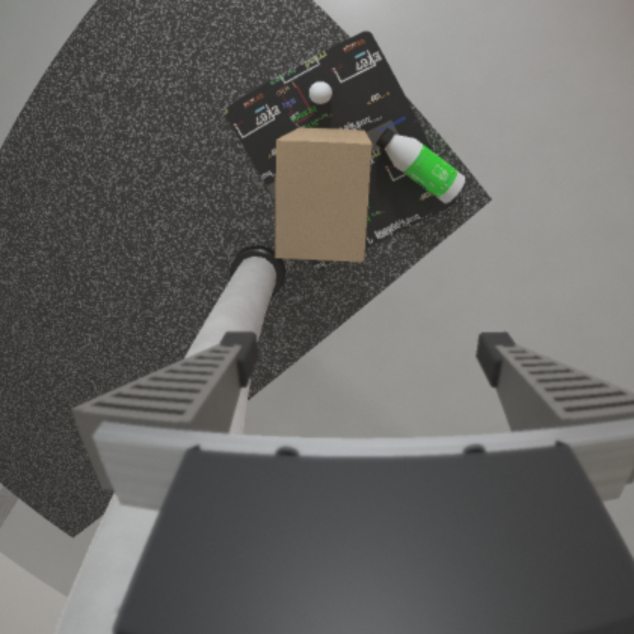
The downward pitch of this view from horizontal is 62 degrees.
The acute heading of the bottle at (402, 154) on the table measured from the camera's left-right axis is 33 degrees.
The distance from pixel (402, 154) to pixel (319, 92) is 14.7 centimeters.
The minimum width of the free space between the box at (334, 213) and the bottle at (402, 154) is 1.7 centimeters.
